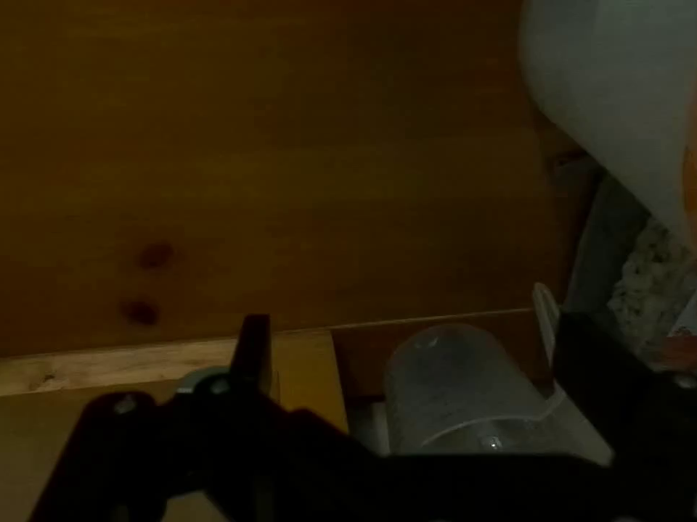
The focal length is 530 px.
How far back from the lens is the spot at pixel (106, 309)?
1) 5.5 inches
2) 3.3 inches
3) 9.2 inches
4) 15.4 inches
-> 4
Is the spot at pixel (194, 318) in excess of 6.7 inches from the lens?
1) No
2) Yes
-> 2
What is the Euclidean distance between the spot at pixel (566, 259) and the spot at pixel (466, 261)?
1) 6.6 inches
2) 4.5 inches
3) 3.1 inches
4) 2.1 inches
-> 3
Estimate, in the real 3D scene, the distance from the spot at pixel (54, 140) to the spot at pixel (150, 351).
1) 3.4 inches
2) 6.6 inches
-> 2
